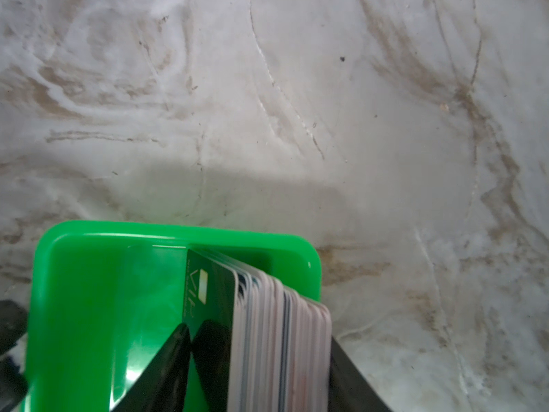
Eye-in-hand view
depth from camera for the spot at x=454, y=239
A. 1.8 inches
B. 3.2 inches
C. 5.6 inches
C

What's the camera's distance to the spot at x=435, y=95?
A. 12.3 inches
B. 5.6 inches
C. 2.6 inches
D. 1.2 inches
B

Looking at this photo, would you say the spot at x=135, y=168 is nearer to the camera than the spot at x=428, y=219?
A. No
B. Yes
B

